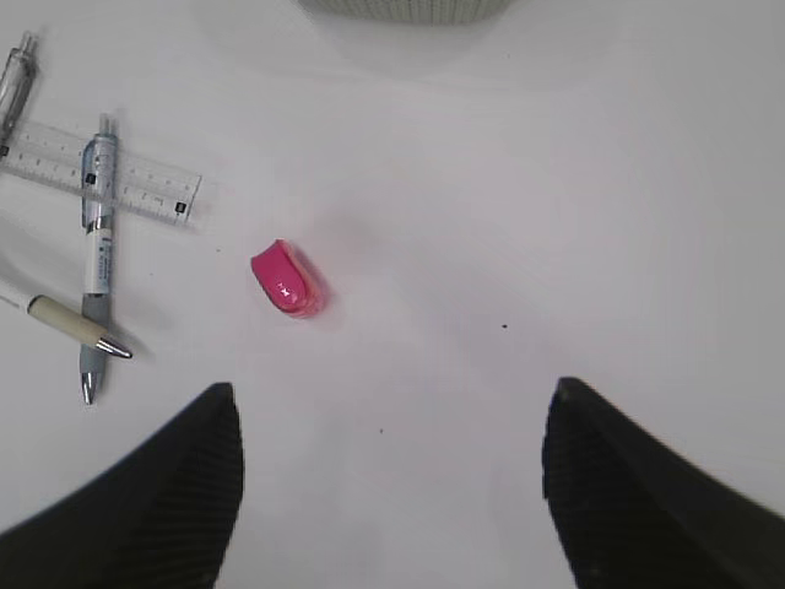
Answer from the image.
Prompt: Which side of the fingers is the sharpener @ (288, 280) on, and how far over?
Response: Left: 0.04 m

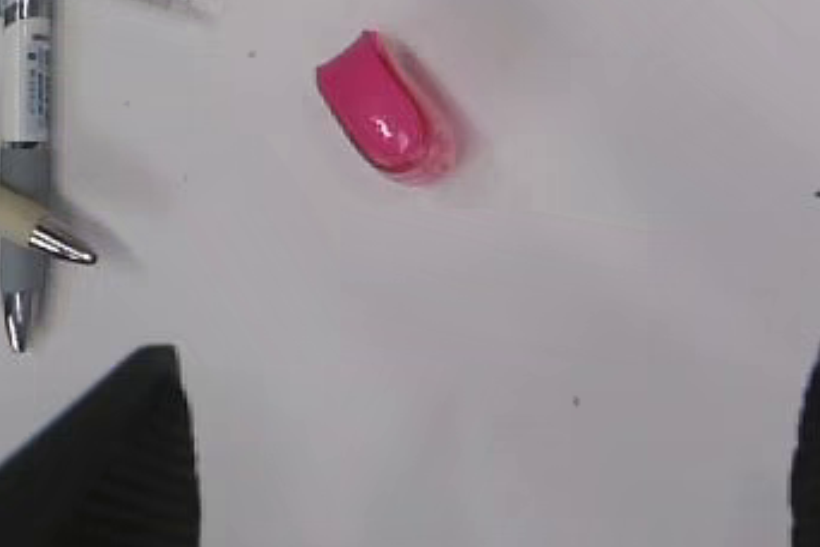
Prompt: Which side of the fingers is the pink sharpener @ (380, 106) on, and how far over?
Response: Left: 0.02 m

